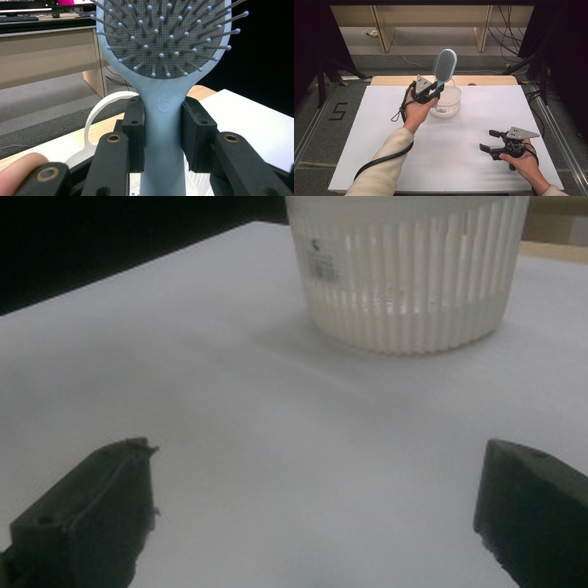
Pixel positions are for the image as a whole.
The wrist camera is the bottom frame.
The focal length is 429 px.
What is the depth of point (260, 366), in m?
0.30
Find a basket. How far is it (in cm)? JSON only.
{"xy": [408, 271], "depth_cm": 24.5}
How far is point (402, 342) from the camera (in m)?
0.27
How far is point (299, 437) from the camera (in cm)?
23.7
